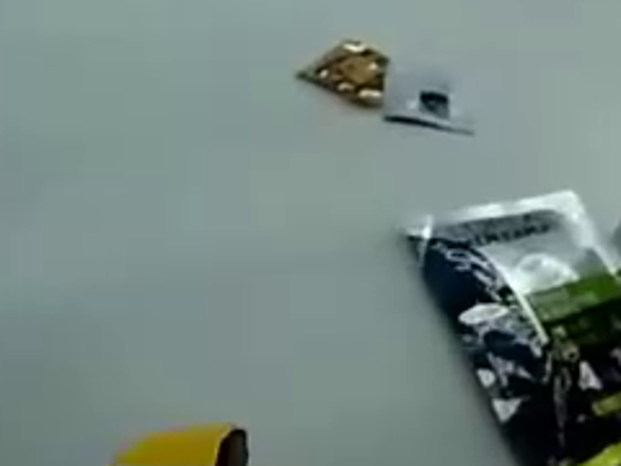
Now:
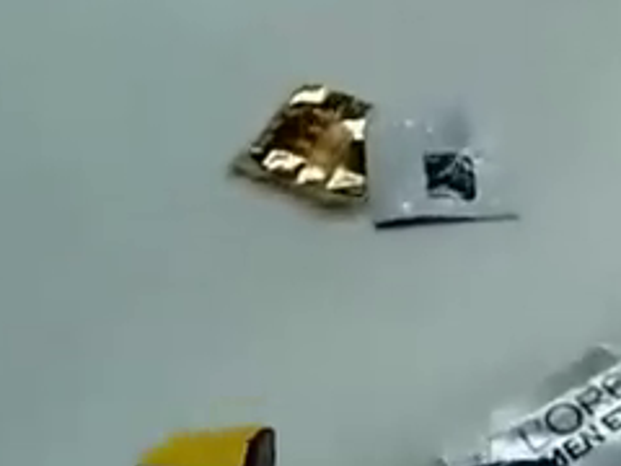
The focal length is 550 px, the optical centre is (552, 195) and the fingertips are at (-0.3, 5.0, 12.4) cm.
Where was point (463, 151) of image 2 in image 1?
[445, 94]
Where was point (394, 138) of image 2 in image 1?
[404, 78]
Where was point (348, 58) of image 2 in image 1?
[379, 32]
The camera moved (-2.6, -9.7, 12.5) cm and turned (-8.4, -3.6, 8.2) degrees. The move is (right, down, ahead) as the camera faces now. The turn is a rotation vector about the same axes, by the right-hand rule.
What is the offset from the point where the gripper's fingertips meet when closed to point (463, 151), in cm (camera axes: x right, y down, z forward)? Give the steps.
Match in image 1: (445, 94)
Lens distortion: small
Corrected for the turn = (445, 94) rotated by (8.4, 3.6, -8.2) degrees = (458, 24)
Shift in y = 24 - 151 = -127 px
Pixels from centre = 24 - 195 = -171 px
Depth = (focal length * move down - pixels from centre * move ahead) / shift = (550 * (-9.7) - (-171) * 12.5) / (-127) = (-5335 - (-2137.5)) / (-127) = -3197.5 / (-127) = 25.2 cm
Right of the camera = (x - centre x) * depth / focal length = (463 - 552) * 25.2 / 550 = -4.1 cm
Down from the camera = (y - centre y) * depth / focal length = (151 - 195) * 25.2 / 550 = -2.0 cm
From the fingertips = (right, down, depth) - fingertips = (-4.1, -2.0, 25.2) - (-0.3, 5.0, 12.4) = (-3.8, -7.0, 12.8) cm
Would closing now pinch that exact spot? no
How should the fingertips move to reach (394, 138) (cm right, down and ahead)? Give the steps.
Match in image 1: (404, 78)
Lens distortion: small
Corrected for the turn = (404, 78) rotated by (8.4, 3.6, -8.2) degrees = (414, 14)
Shift in y = 14 - 138 = -124 px
Pixels from centre = 14 - 195 = -181 px
Depth = (focal length * move down - pixels from centre * move ahead) / shift = (550 * (-9.7) - (-181) * 12.5) / (-124) = (-5335 - (-2262.5)) / (-124) = -3072.5 / (-124) = 24.8 cm
Right of the camera ≈ -7.3 cm
Down from the camera ≈ -2.6 cm
From the fingertips = (right, down, depth) - fingertips = (-7.3, -2.6, 24.8) - (-0.3, 5.0, 12.4) = (-7.0, -7.6, 12.4) cm
Would closing now pinch that exact spot? no
